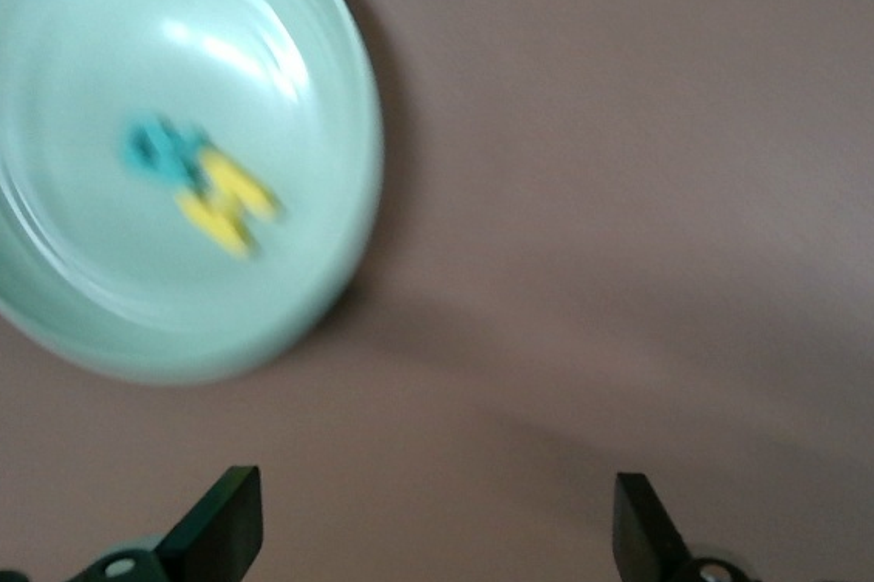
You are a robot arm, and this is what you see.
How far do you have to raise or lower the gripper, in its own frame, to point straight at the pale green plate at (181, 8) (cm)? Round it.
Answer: up 16 cm
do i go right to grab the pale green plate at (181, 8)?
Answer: no
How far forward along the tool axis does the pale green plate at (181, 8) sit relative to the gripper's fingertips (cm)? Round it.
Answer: about 9 cm
